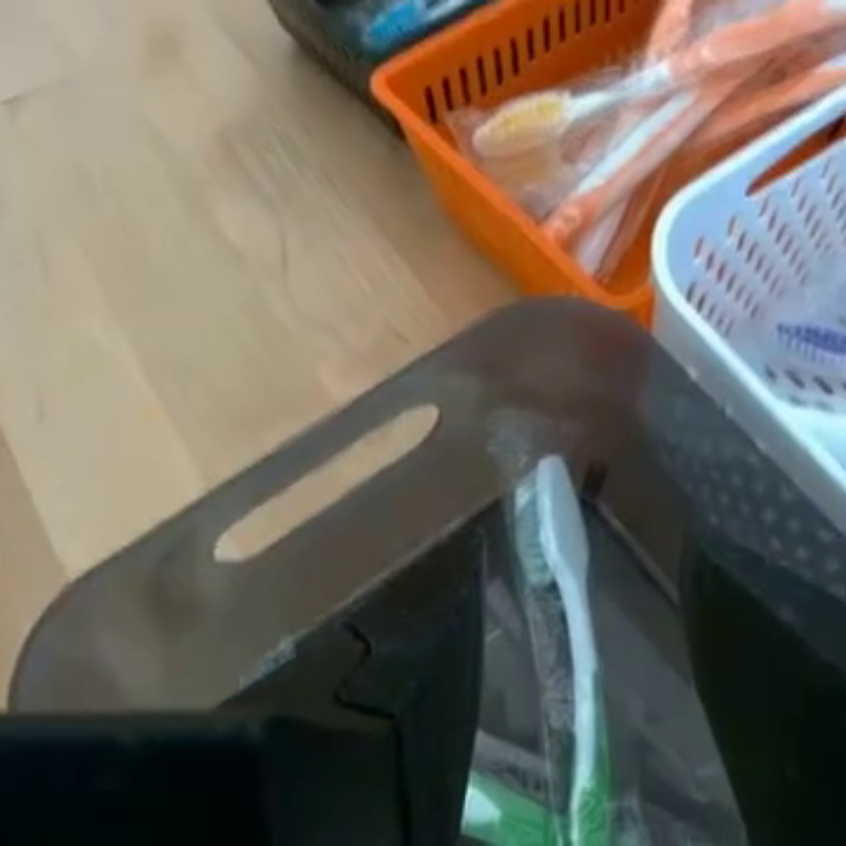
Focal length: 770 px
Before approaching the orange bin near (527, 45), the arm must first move zero inches left and three inches up.
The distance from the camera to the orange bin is ten inches.
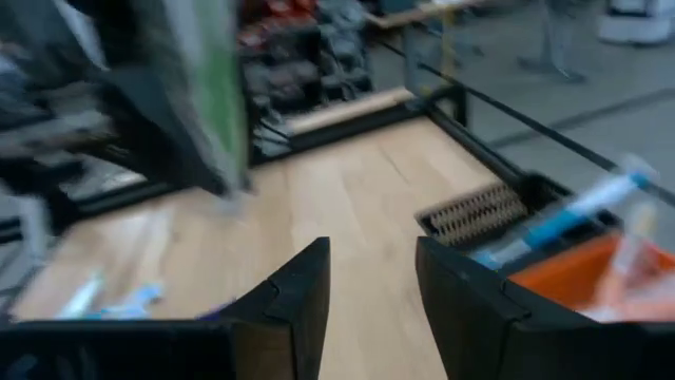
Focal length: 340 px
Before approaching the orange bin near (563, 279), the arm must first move seven inches right and four inches down.
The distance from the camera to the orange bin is eleven inches.
